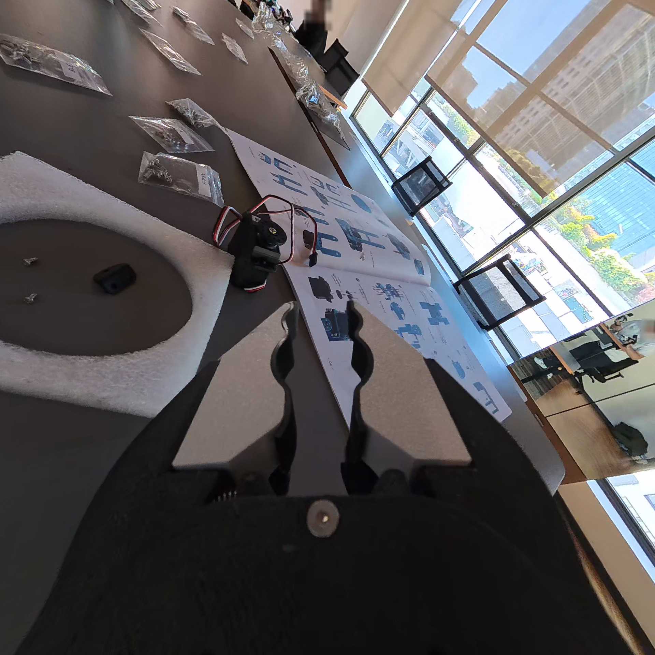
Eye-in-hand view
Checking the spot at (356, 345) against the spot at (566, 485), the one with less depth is the spot at (356, 345).
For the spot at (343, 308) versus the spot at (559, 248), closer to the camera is the spot at (343, 308).
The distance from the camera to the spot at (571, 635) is 0.04 metres.
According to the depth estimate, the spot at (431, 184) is 2.57 metres from the camera.
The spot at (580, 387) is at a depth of 2.11 metres.
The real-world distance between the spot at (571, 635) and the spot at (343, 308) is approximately 0.23 metres.
